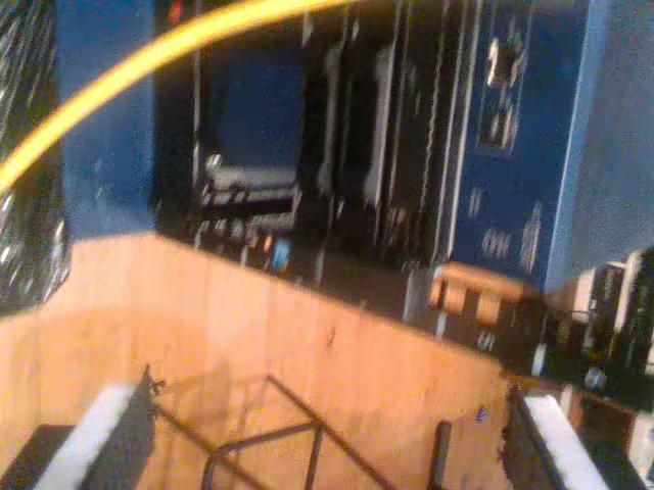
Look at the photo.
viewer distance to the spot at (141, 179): 39 cm.
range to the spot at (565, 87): 22 cm.
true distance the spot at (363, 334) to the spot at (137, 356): 27 cm.
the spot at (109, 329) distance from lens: 44 cm.
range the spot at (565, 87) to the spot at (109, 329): 35 cm.
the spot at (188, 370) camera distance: 51 cm.
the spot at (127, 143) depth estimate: 38 cm.
